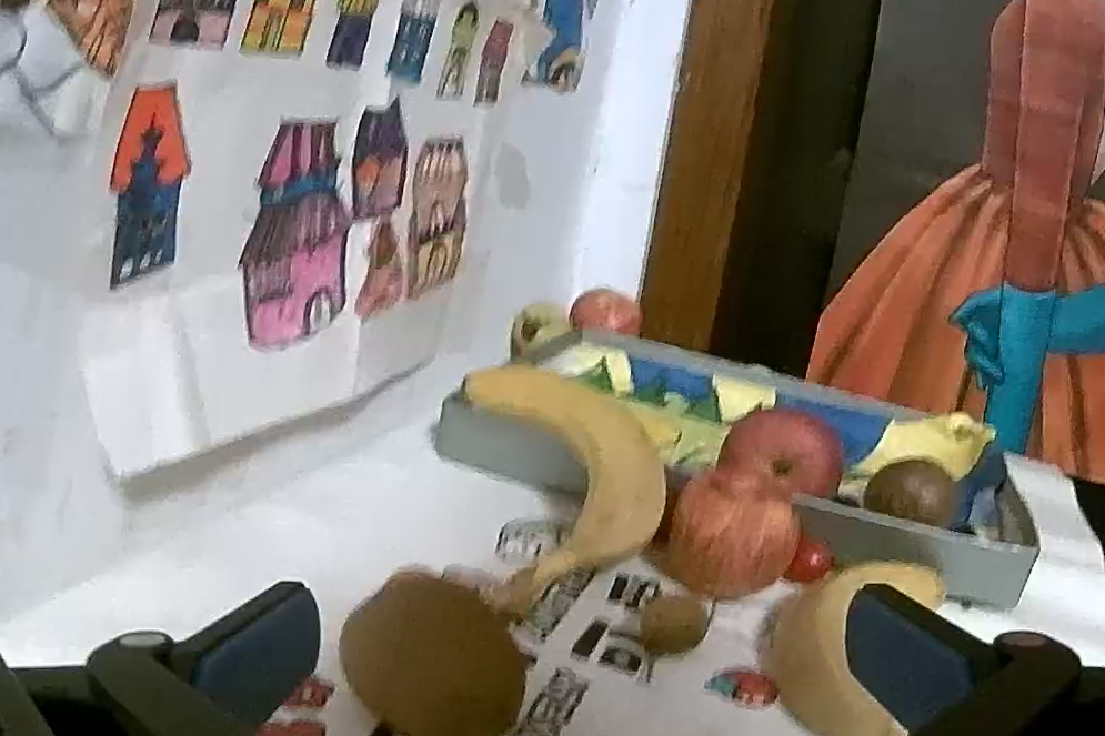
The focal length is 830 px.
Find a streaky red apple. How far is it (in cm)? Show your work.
Location: (787, 444)
Edges: (729, 427), (843, 468)
Apparent span = √((843 - 729)² + (468 - 427)²) = 121 px
Actual span ≈ 6.7 cm
Distance = focal length · actual span / apparent span = 830 · 6.7 / 121 = 46.0 cm
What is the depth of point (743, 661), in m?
0.336
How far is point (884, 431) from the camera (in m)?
0.629
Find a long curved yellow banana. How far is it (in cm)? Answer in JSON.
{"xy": [628, 484], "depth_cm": 38.6}
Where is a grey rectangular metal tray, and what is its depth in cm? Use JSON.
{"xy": [978, 570], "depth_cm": 39.3}
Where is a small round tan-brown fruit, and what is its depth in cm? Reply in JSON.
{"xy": [437, 665], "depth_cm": 24.7}
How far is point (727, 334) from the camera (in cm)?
92.0
